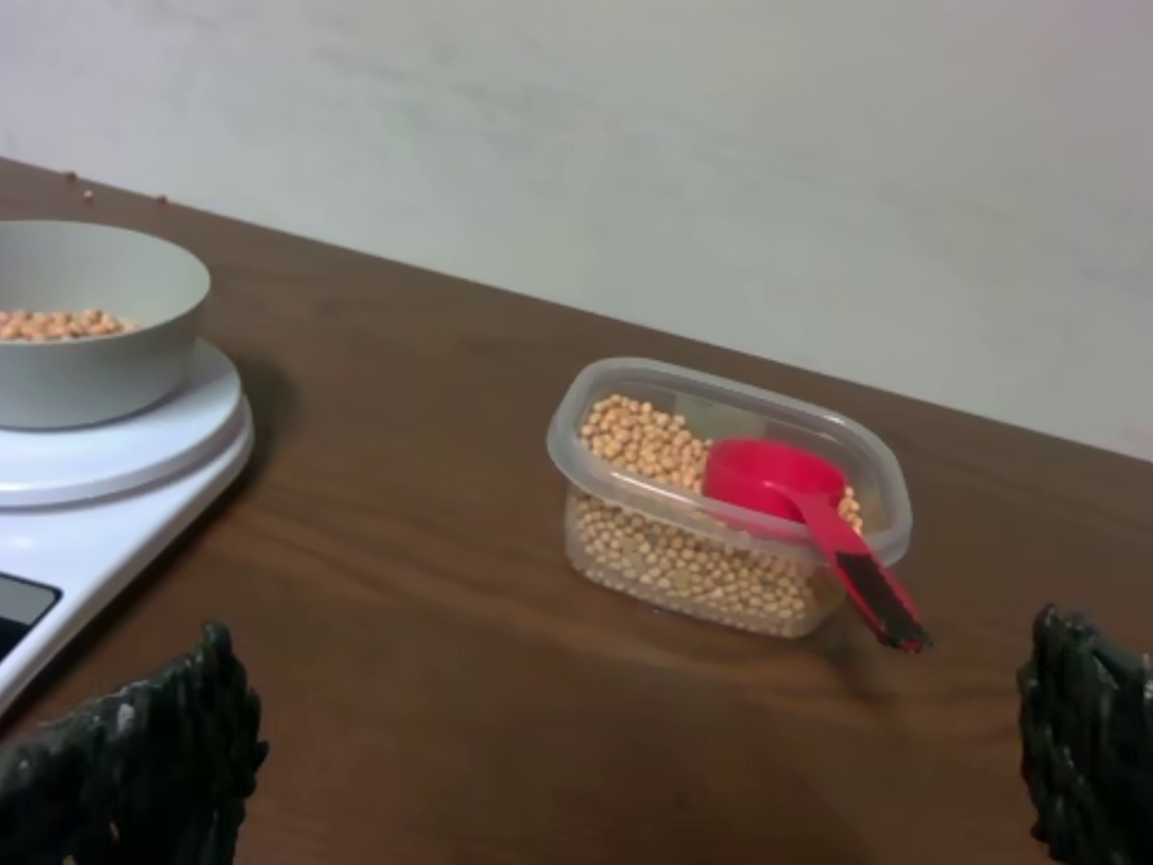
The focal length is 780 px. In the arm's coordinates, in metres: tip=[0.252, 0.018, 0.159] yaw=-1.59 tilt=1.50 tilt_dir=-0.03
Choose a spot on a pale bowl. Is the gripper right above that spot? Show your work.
Pale bowl: at (32, 318)
Going straight down, the gripper lands: below the image
Offset right in the image ≈ -0.250 m
Offset up in the image ≈ 0.254 m
Image right, in the arm's axes = (cos(yaw), sin(yaw)) = (cos(-1.59), sin(-1.59)) = (-0.019, -1.000)
Image up, in the arm's axes = (-sin(yaw), cos(yaw)) = (1.000, -0.019)
Move = offset right * image right + offset up * image up = -0.250 * (-0.019, -1.000) + 0.254 * (1.000, -0.019) = (0.259, 0.245) m
Goal = tip + move = (0.252, 0.018) + (0.259, 0.245) = (0.511, 0.263) m
Length of the move = sqrt(0.259^2 + 0.245^2) = 0.357 m
Lined up (within 0.02 m)? 0.357 >= 0.02, so no
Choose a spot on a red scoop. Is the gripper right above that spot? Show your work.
Red scoop: at (813, 515)
Going straight down, the gripper lands: below the image
Offset right in the image ≈ 0.091 m
Offset up in the image ≈ 0.188 m
Image right, in the arm's axes = (cos(yaw), sin(yaw)) = (cos(-1.59), sin(-1.59)) = (-0.019, -1.000)
Image up, in the arm's axes = (-sin(yaw), cos(yaw)) = (1.000, -0.019)
Move = offset right * image right + offset up * image up = 0.091 * (-0.019, -1.000) + 0.188 * (1.000, -0.019) = (0.186, -0.095) m
Goal = tip + move = (0.252, 0.018) + (0.186, -0.095) = (0.438, -0.077) m
Length of the move = sqrt(0.186^2 + (-0.095)^2) = 0.209 m
Lined up (within 0.02 m)? 0.209 >= 0.02, so no
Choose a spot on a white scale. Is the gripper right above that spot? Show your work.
White scale: at (8, 515)
Going straight down, the gripper lands: below the image
Offset right in the image ≈ -0.208 m
Offset up in the image ≈ 0.169 m
Image right, in the arm's axes = (cos(yaw), sin(yaw)) = (cos(-1.59), sin(-1.59)) = (-0.019, -1.000)
Image up, in the arm's axes = (-sin(yaw), cos(yaw)) = (1.000, -0.019)
Move = offset right * image right + offset up * image up = -0.208 * (-0.019, -1.000) + 0.169 * (1.000, -0.019) = (0.173, 0.205) m
Goal = tip + move = (0.252, 0.018) + (0.173, 0.205) = (0.425, 0.223) m
Length of the move = sqrt(0.173^2 + 0.205^2) = 0.268 m
Lined up (within 0.02 m)? 0.268 >= 0.02, so no
